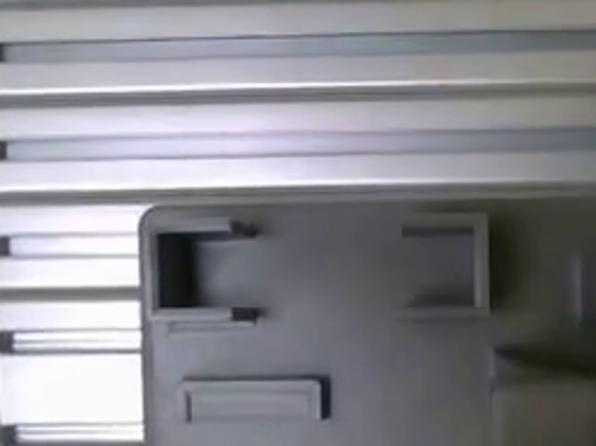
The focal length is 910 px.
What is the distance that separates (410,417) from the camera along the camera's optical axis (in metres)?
0.36

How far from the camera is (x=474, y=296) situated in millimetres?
320

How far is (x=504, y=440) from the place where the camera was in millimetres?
216

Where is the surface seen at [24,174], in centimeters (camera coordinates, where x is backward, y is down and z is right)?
(-39.6, -1.8, -11.1)

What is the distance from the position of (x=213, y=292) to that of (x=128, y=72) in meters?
0.10

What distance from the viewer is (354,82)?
1.240 ft

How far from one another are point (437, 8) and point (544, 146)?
7.0cm

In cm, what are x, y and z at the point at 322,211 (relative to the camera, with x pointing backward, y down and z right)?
(-36.9, -0.4, 1.0)

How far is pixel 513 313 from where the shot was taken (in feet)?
1.16

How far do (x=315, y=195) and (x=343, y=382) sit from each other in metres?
0.08

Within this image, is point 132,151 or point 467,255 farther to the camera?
point 132,151

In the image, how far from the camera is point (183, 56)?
0.39 metres

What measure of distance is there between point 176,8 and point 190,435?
173 mm

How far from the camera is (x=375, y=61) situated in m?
0.38

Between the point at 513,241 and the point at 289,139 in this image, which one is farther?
the point at 289,139

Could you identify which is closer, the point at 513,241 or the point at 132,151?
the point at 513,241

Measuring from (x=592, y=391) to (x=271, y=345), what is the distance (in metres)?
0.17

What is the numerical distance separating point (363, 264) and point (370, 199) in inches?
1.02

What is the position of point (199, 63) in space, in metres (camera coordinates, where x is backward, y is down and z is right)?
(-0.389, -0.063, -0.038)

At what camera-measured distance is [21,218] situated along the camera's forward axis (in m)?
0.40

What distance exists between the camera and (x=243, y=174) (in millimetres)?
381
